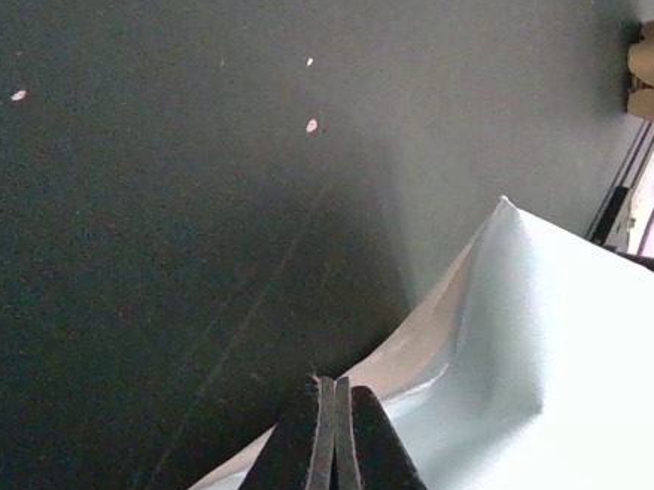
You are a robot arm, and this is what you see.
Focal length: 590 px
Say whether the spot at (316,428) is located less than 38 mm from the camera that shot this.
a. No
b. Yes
a
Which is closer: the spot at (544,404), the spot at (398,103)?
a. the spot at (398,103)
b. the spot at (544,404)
b
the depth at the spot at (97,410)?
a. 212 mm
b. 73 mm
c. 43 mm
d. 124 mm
d
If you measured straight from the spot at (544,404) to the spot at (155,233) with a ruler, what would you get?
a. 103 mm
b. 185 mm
a
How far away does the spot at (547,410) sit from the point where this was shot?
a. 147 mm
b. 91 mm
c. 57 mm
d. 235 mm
a
